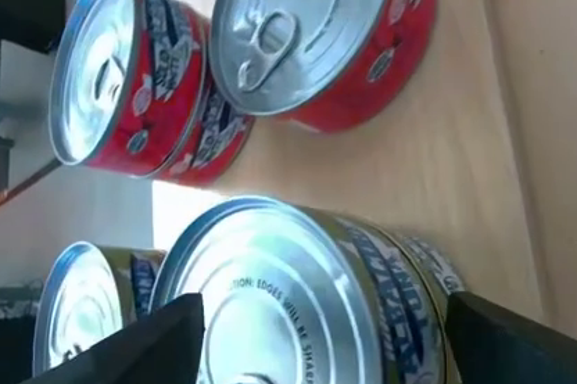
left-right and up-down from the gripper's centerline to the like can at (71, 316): 0.098 m to the left, 0.036 m down
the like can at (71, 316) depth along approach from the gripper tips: 0.061 m
